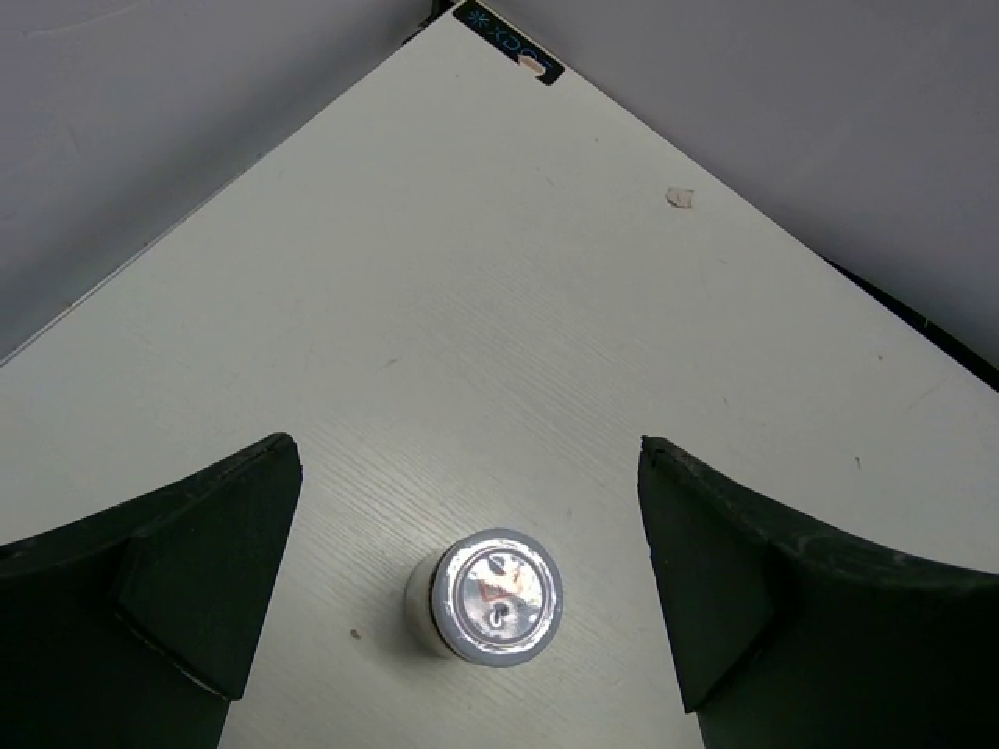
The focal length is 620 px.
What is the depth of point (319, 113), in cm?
46.6
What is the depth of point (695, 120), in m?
0.550
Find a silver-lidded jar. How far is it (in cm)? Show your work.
Position in the image: (484, 599)
Edges: (484, 531), (484, 663)
Apparent size = 663 - 531 = 132 px
True size ≈ 5.7 cm
Distance from the camera = focal length * true size / apparent size = 620 * 5.7 / 132 = 26.8 cm
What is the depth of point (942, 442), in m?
0.523
